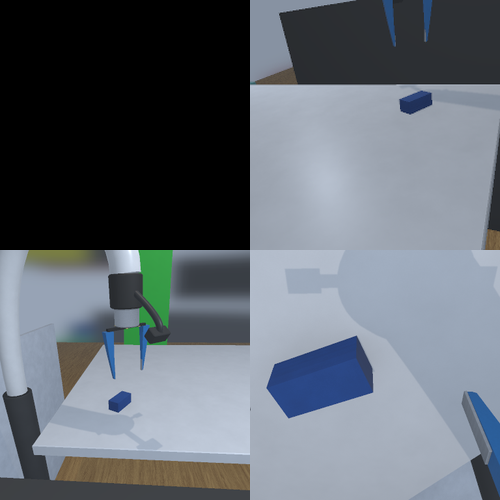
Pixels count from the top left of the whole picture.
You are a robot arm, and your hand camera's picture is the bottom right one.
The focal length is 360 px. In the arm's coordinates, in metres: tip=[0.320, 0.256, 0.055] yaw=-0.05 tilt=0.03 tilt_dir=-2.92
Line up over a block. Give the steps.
Block: at (321, 378)
Where the gripper would land: (359, 266)
Offset right in the image ≈ -0.028 m
Offset up in the image ≈ -0.074 m
Image right, in the arm's axes = (cos(yaw), sin(yaw)) = (cos(-0.05), sin(-0.05)) = (0.999, -0.050)
Image up, in the arm's axes = (-sin(yaw), cos(yaw)) = (0.050, 0.999)
Move = offset right · image right + offset up · image up = -0.028 · (0.999, -0.050) + (-0.074) · (0.050, 0.999) = (-0.032, -0.073) m
New position = tip + move = (0.320, 0.256) + (-0.032, -0.073) = (0.288, 0.183) m
Distance to move = √((-0.032)² + (-0.073)²) = 0.080 m
Lined up to begin with (within 0.02 m)? 0.080 ≥ 0.02, so no
